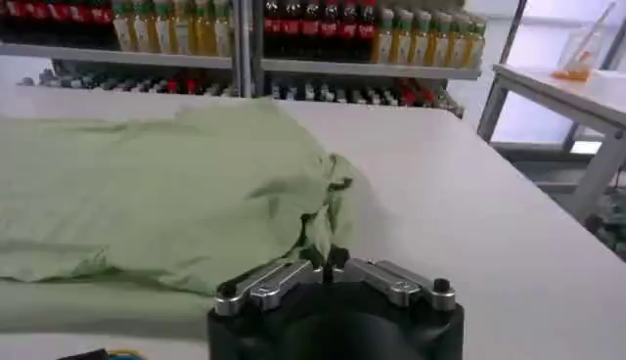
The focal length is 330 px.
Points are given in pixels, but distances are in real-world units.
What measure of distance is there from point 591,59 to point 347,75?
90.0 cm

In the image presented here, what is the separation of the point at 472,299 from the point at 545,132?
2461mm

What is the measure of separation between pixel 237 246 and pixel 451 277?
0.579ft

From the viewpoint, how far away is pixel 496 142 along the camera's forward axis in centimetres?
221.5

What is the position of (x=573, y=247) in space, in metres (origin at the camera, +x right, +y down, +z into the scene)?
(0.247, 0.059, 0.308)

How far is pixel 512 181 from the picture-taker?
41.6 cm

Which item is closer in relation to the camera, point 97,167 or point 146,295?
point 146,295

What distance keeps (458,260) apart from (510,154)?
2.309 metres

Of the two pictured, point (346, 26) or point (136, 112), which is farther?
point (346, 26)

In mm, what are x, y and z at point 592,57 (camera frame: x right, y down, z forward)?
(839, -393, 978)

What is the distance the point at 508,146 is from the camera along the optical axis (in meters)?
2.214

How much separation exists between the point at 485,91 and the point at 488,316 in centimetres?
194.0

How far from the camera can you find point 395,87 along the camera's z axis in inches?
60.18

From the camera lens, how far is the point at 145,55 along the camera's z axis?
1206 millimetres

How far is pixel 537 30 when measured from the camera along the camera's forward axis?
1.840 metres

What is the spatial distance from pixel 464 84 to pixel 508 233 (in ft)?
5.713

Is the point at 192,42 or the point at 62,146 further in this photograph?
the point at 192,42

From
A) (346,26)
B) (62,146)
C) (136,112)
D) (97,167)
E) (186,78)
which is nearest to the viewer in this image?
(97,167)

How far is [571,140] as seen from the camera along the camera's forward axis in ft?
7.269

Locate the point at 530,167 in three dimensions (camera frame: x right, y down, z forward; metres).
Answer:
(1.457, -0.126, 2.190)

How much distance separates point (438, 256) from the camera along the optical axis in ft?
0.937

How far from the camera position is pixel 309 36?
1.240 m

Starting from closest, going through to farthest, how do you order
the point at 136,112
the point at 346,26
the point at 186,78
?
the point at 136,112, the point at 346,26, the point at 186,78
